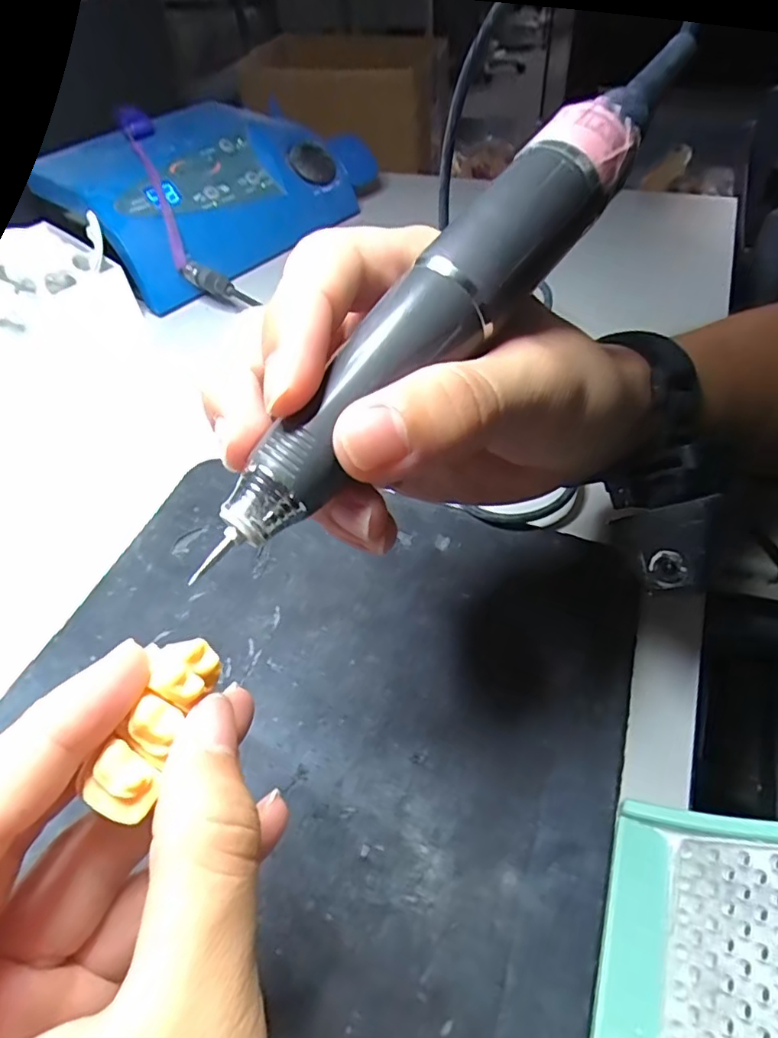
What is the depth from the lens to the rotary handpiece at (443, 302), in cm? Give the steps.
Edge pixels: (697, 34), (192, 581)
Actual size across the view ~ 17.9 cm
Apparent size = sqrt((697 - 192)**2 + (581 - 34)**2) = 744 px
Focal length ~ 570 px
Depth = focal length * actual size / apparent size = 570 * 17.9 / 744 = 13.7 cm
